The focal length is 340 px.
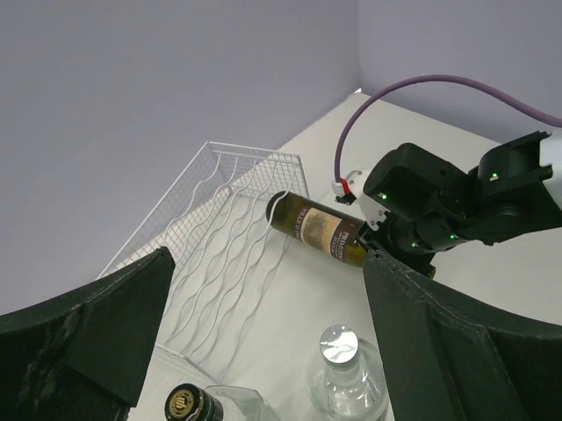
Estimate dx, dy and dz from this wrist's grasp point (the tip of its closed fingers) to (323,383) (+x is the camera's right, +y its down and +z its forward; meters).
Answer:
(0.047, 0.152, 0.196)

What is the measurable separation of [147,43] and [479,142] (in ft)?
2.23

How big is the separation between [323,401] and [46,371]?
0.33m

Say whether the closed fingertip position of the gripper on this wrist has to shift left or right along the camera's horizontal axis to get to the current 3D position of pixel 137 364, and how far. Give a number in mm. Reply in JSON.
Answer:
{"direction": "left", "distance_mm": 43}

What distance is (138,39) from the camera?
542 mm

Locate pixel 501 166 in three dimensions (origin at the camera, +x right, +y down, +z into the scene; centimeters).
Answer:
(19.7, -4.4, 30.8)

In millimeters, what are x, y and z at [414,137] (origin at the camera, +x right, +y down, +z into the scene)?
(300, -178, 786)

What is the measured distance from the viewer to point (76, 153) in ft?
1.85

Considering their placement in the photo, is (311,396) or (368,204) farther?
(368,204)

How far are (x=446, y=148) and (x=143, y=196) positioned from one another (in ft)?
2.12

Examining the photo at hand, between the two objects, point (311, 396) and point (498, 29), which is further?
point (498, 29)

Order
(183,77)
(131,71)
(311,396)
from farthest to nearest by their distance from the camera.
(183,77)
(131,71)
(311,396)

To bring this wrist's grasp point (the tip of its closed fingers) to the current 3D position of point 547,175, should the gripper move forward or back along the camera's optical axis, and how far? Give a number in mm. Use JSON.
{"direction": "forward", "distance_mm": 118}

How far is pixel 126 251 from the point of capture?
713 millimetres

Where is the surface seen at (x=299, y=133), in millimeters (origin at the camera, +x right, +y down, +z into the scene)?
(43, -208, 883)

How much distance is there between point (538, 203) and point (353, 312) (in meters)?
0.33

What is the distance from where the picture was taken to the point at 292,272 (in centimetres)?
62.1

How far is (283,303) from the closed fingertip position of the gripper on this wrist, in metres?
0.46

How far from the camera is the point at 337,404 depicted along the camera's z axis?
0.34 m

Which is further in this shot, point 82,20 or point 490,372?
point 82,20

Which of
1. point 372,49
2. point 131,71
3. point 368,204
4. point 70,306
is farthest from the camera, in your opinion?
point 372,49

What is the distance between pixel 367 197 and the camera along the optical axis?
0.43 metres

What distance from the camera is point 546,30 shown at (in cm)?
57.0

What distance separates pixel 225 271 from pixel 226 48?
0.42m

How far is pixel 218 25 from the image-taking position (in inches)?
24.16

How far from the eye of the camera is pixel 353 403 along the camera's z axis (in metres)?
0.34

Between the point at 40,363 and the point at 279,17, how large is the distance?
752 millimetres
